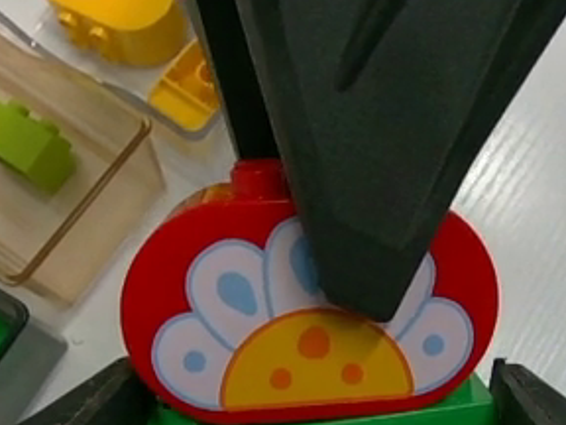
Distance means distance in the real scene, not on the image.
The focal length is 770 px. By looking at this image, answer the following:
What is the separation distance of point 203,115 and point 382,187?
0.242m

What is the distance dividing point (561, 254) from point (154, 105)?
19.4 cm

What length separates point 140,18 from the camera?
13.68 inches

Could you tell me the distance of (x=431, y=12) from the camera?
10.9 centimetres

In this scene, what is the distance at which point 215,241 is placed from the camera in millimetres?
123

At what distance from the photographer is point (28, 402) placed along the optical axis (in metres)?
0.326

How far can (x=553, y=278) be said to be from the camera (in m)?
0.340

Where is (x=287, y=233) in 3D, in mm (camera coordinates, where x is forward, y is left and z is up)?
(123, -1, -3)

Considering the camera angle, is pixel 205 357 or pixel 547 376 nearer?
pixel 205 357

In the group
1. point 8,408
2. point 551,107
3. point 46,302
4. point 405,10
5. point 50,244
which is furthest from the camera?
point 551,107

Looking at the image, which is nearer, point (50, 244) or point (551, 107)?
point (50, 244)

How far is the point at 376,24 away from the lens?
0.350ft

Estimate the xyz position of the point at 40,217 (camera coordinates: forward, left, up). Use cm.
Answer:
(35.5, 10.7, -0.3)

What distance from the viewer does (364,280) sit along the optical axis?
0.387 feet

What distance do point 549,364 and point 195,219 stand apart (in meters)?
0.252

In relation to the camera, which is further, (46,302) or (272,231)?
(46,302)

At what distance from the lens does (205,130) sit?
34.3cm

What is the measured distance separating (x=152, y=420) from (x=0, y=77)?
281 millimetres

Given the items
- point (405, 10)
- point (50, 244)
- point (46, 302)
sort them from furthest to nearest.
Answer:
1. point (46, 302)
2. point (50, 244)
3. point (405, 10)

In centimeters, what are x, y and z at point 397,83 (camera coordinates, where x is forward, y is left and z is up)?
(11.0, -1.6, 1.8)

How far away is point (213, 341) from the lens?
126 millimetres
